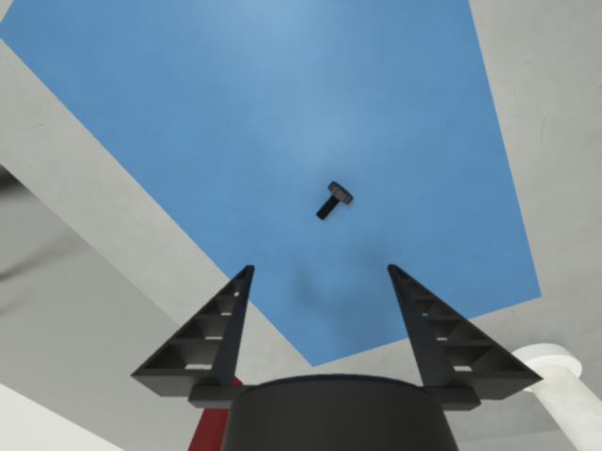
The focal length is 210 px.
Is it the case that the spot at pixel (x=162, y=239) is closer to the camera than the spot at pixel (x=255, y=46)?
[a] No
[b] Yes
a
Guess how far the bolt located at (x=334, y=199) is from the lens.
[a] 0.156m
[b] 0.220m
b
Which would the camera see as farther away: the spot at pixel (x=334, y=345) or the spot at pixel (x=357, y=241)?
[a] the spot at pixel (x=357, y=241)
[b] the spot at pixel (x=334, y=345)
b
